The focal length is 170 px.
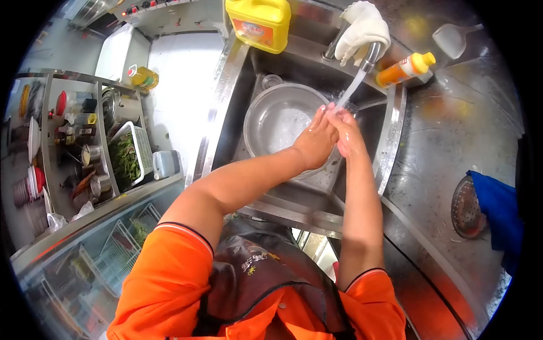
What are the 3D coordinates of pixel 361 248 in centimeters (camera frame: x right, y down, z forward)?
(18.7, 13.5, 27.7)

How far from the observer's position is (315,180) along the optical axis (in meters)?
0.705

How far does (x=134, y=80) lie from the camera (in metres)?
0.893

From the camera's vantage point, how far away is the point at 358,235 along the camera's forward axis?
29.2 centimetres

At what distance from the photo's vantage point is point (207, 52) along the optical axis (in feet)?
3.478

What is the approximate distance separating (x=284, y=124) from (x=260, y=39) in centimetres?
37.5

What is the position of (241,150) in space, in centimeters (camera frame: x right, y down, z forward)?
(-9.5, -11.4, 71.8)

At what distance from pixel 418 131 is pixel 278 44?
470mm

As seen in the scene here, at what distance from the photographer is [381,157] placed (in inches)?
17.55

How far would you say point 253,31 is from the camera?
0.303 metres

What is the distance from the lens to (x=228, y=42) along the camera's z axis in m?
0.384

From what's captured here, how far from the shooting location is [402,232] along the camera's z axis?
0.349 metres

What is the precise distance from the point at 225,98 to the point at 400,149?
56.7cm

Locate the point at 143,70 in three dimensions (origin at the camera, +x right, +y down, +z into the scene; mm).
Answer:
(-924, -825, 890)

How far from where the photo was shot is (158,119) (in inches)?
47.58

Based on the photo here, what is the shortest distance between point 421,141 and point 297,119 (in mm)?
475
